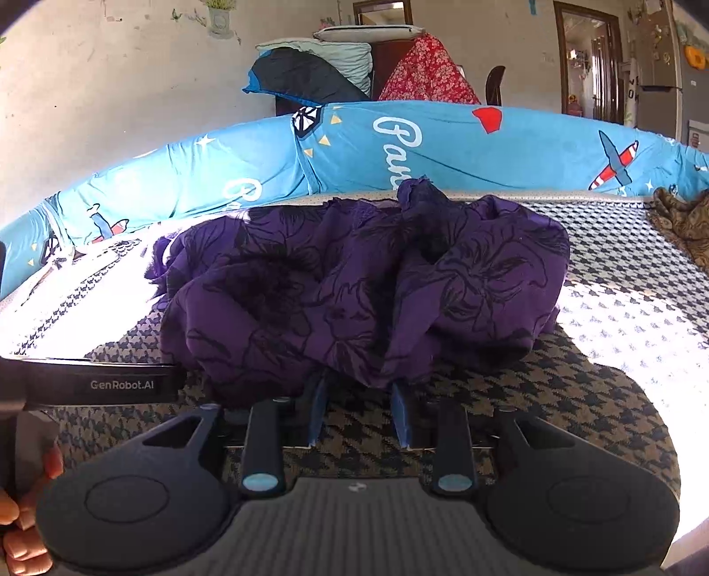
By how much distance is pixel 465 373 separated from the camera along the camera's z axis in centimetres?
22.9

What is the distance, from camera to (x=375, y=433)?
198 mm

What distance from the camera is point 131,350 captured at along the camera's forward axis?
29.0cm

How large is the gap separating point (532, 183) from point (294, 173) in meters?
0.433

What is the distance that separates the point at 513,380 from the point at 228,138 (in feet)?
1.951

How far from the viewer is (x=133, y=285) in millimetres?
407

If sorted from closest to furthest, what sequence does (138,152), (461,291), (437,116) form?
1. (461,291)
2. (437,116)
3. (138,152)

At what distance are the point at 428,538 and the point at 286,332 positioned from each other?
15.9 cm

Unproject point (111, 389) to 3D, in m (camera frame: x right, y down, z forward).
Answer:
(-0.113, 0.038, 0.118)

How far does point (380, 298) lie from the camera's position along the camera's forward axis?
0.190 metres

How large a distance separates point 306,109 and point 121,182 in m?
0.431

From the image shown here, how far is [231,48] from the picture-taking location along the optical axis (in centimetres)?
114.1

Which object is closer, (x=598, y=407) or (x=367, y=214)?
(x=598, y=407)

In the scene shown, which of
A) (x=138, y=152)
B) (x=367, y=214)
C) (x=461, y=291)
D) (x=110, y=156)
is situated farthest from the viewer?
(x=138, y=152)

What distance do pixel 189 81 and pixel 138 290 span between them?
1167 millimetres

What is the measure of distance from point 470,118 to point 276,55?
105.6cm

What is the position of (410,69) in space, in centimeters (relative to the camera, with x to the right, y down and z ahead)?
(22.2, -96.2, 107.4)

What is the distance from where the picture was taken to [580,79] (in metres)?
2.685

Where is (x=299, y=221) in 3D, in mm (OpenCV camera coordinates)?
(-58, -87, 326)

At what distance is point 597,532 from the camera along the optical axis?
34mm

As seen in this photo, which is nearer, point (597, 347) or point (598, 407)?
point (598, 407)

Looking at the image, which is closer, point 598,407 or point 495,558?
point 495,558

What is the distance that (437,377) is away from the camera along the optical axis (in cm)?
23.0
